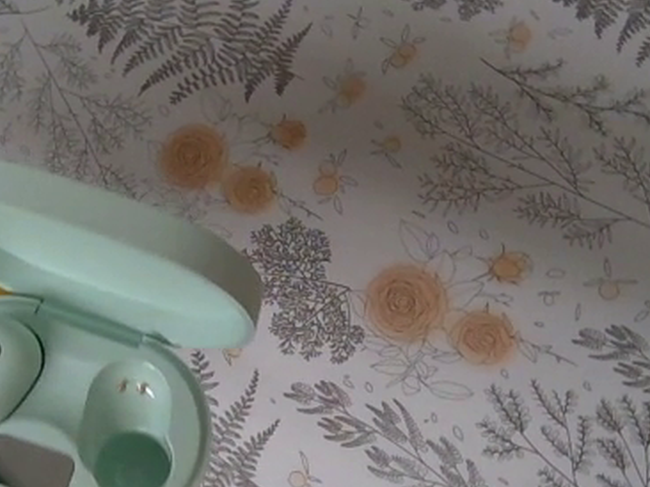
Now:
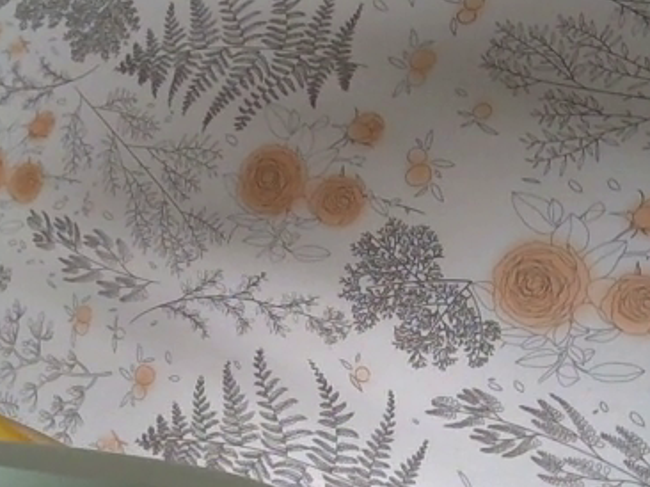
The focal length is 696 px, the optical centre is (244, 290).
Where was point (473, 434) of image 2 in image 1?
[320, 421]
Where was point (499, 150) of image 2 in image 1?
[398, 181]
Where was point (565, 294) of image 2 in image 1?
[424, 316]
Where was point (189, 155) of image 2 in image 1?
[119, 114]
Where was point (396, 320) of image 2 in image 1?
[276, 308]
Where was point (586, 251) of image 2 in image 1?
[450, 284]
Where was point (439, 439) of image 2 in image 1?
[290, 421]
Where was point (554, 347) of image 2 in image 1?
[405, 359]
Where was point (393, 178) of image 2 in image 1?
[302, 183]
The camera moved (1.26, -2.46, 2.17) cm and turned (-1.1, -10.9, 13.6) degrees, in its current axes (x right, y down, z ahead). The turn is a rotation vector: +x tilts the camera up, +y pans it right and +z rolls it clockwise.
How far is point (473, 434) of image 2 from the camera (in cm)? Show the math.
Match in image 1: (320, 421)
Lens distortion: small
Without the rotation = (320, 421) rotated by (1.1, 10.9, -13.6) degrees = (486, 374)
Disparity in y = 374 - 434 = -60 px
Pixels from centre = 374 - 290 = 84 px
Depth = (focal length * move down - pixels from centre * move ahead) / disparity = (696 * (-2.46) - 84 * 2.17) / (-60) = (-1712.16 - 182.28) / (-60) = -1894.44 / (-60) = 31.6 cm
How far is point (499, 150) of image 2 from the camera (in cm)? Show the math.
Match in image 1: (398, 181)
Lens distortion: small
Without the rotation = (398, 181) rotated by (1.1, 10.9, -13.6) degrees = (510, 109)
Disparity in y = 109 - 150 = -41 px
Pixels from centre = 109 - 290 = -181 px
Depth = (focal length * move down - pixels from centre * move ahead) / disparity = (696 * (-2.46) - (-181) * 2.17) / (-41) = (-1712.16 - (-392.77)) / (-41) = -1319.39 / (-41) = 32.2 cm
